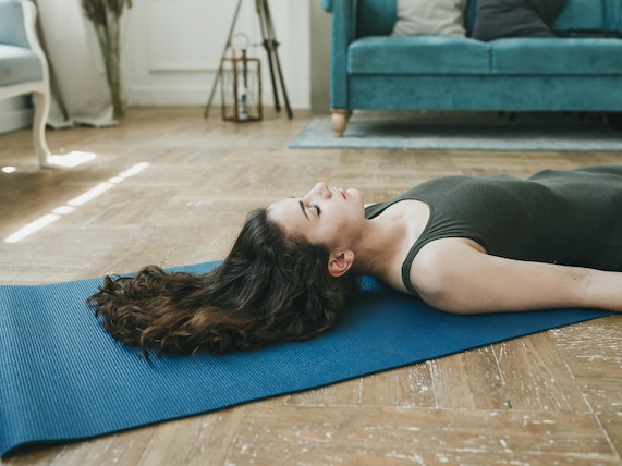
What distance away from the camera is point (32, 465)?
86cm

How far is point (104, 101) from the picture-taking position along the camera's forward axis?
4002 mm

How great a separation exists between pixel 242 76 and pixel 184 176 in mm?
2158

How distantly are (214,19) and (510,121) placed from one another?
7.07 ft

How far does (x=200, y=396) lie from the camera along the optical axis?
1.00 metres

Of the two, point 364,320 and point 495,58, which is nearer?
point 364,320

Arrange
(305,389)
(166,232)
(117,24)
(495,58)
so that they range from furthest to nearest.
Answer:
(117,24) → (495,58) → (166,232) → (305,389)

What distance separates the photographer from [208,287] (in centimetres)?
125

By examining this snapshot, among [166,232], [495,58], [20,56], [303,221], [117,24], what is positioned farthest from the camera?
[117,24]

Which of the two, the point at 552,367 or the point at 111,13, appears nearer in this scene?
the point at 552,367

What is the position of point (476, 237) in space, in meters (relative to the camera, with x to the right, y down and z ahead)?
(0.32, 0.01, 1.25)

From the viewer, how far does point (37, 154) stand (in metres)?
2.82

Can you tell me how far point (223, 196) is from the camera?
225 centimetres

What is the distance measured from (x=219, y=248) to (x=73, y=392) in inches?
29.4

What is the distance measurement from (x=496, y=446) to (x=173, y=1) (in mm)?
4358

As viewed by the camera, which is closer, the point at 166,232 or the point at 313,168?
the point at 166,232

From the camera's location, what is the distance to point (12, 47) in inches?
102

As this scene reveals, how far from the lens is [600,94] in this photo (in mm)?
3201

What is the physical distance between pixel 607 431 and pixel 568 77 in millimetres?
2663

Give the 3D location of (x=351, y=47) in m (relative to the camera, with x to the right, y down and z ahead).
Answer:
(0.20, -0.92, 3.24)

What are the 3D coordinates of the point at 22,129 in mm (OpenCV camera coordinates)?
(-1703, -614, 3839)

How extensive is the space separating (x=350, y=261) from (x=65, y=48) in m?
3.12

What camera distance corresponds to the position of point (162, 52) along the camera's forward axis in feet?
15.5
